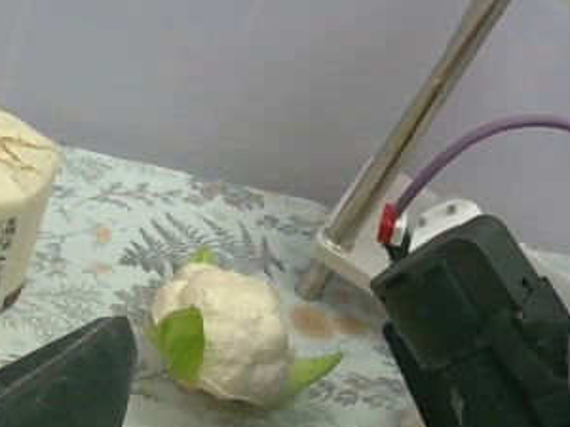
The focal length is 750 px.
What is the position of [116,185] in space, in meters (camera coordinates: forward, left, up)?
(0.687, 0.149, 0.025)

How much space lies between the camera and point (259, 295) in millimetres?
527

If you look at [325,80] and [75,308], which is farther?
[325,80]

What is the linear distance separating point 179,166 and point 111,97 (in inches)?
3.89

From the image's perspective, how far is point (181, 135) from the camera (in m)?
0.743

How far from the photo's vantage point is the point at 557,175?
2.950 ft

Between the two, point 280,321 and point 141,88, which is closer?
point 280,321

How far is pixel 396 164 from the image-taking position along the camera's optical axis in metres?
0.593

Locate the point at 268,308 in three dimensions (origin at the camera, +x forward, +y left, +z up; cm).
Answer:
(52.4, 1.1, -6.7)

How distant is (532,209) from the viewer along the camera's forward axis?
0.930 metres

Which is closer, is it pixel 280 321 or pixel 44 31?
pixel 280 321

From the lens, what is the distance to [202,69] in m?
0.704

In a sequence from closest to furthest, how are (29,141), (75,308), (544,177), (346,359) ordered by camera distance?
(29,141), (75,308), (346,359), (544,177)

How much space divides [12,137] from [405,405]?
0.372 metres

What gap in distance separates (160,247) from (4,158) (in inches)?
7.59

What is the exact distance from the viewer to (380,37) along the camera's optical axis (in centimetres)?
72.5

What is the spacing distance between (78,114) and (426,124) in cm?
32.6

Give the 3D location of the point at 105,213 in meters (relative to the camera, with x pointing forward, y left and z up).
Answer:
(0.654, 0.152, -0.001)

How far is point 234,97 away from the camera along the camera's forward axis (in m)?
0.731

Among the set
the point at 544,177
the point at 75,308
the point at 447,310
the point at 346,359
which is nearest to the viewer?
the point at 447,310

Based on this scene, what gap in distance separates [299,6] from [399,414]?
0.373 meters

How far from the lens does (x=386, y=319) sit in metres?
0.702

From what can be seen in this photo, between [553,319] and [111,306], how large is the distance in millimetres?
348
